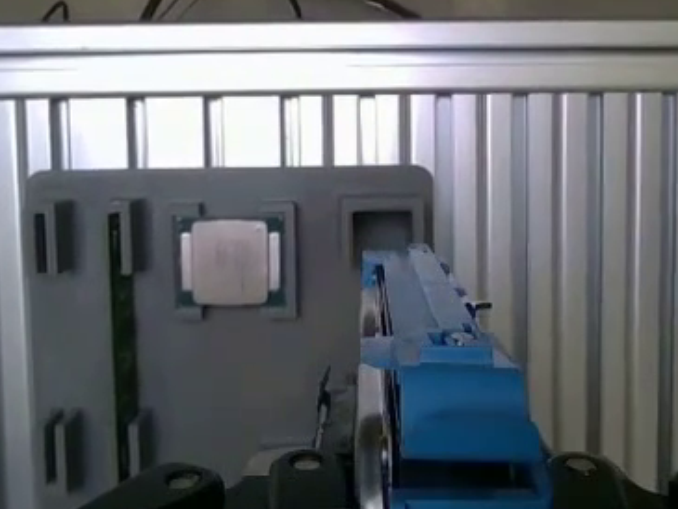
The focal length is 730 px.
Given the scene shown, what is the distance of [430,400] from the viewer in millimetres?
105

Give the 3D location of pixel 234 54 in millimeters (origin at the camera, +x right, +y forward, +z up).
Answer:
(-53, 368, 103)

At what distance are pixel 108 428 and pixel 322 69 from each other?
21.6 centimetres

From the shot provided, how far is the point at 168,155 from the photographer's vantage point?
0.38 meters

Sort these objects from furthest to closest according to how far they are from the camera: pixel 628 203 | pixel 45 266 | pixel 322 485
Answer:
1. pixel 628 203
2. pixel 45 266
3. pixel 322 485

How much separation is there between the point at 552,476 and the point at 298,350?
286 mm

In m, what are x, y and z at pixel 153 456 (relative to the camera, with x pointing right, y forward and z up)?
(-0.096, 0.392, -0.104)

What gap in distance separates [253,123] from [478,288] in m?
0.15

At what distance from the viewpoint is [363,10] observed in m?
1.12

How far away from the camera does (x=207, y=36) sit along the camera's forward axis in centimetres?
36.6

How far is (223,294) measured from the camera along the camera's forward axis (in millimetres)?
366

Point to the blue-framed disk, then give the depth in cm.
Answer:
[444, 435], 10.2 cm

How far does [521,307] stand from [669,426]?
0.11 meters

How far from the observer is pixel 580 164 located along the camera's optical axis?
377mm

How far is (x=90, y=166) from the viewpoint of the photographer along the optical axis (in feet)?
1.24

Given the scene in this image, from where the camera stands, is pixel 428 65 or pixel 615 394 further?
pixel 615 394

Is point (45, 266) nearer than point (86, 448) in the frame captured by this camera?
Yes

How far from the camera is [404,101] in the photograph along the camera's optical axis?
0.37 meters
